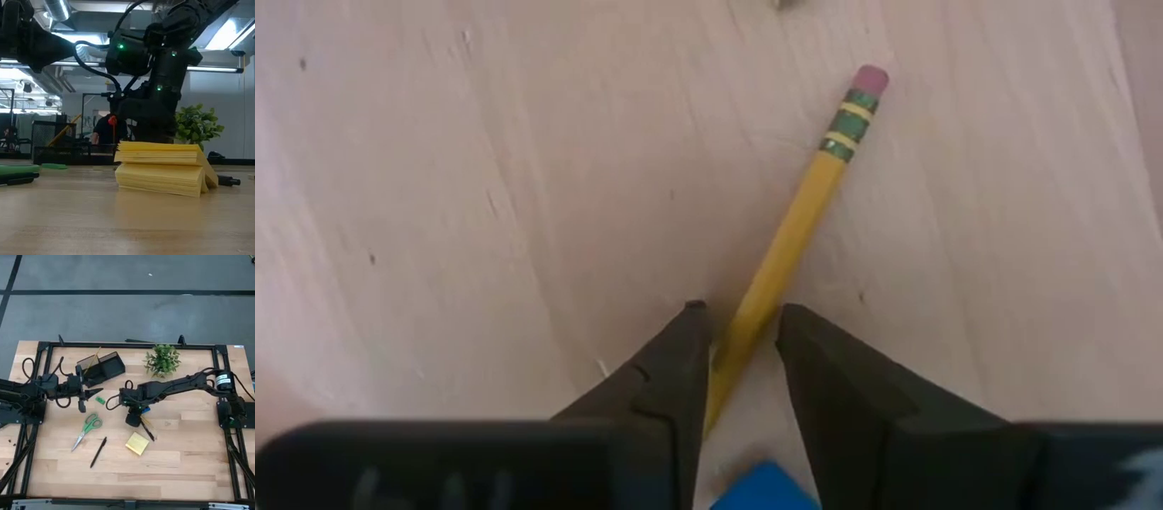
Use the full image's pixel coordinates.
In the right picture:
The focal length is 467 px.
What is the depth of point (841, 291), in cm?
9.1
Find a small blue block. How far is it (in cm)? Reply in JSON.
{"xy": [750, 488], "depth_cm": 9.9}
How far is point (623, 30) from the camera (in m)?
0.085
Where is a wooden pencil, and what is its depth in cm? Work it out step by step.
Location: (802, 212)
Endpoints: (706, 406), (878, 69)
Size in pixels = sqrt((878 - 706)^2 + (406 - 69)^2) = 378 px
Real size ≈ 7.3 cm
Distance from the camera = focal length * real size / size in pixels = 467 * 7.3 / 378 = 9.0 cm
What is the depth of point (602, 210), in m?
0.090
